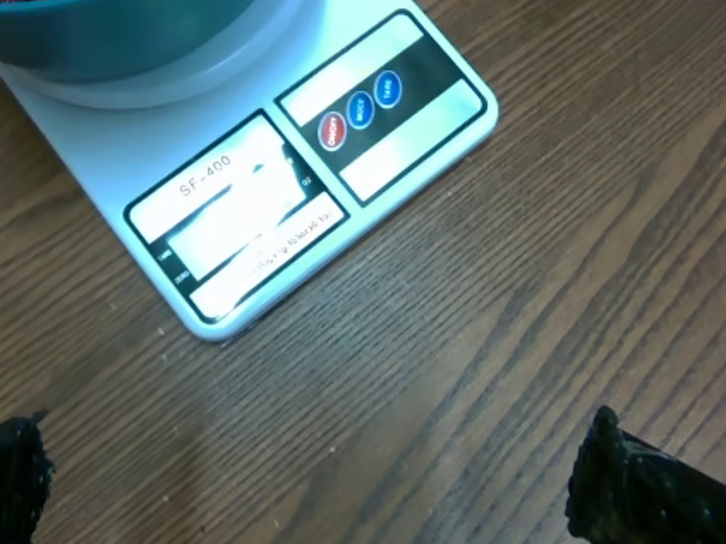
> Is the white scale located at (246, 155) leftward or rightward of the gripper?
Left.
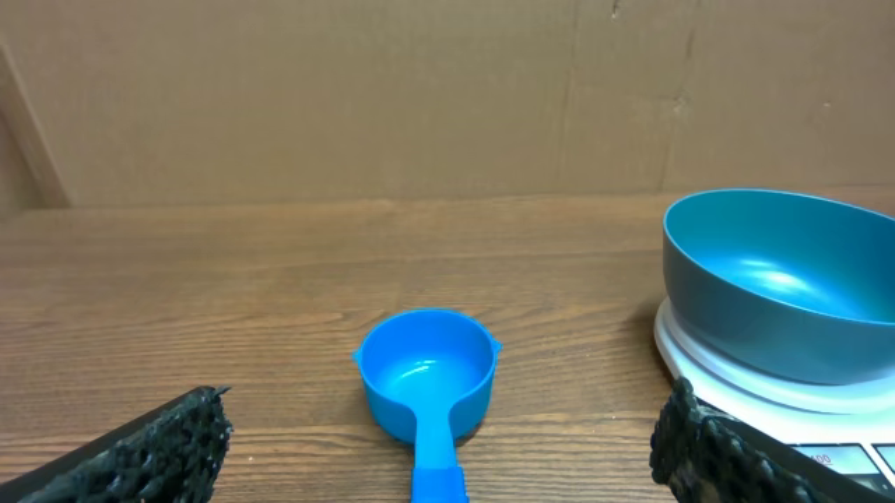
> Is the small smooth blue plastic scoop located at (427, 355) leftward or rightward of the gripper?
Left.
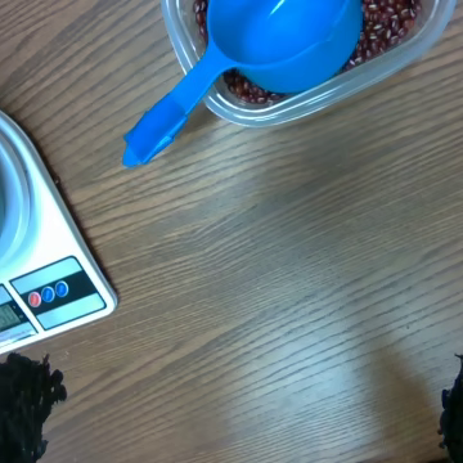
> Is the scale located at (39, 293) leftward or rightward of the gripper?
Left.
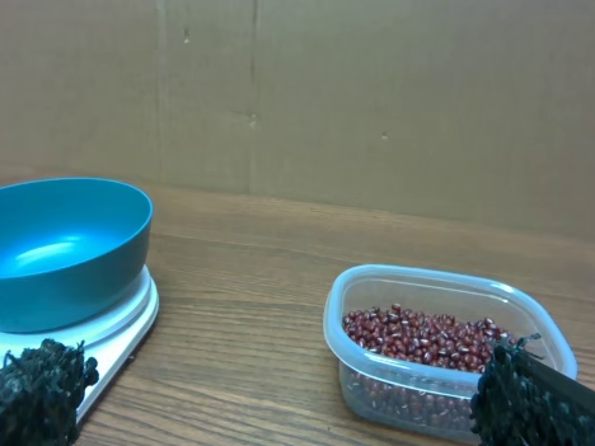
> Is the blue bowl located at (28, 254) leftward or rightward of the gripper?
Left.
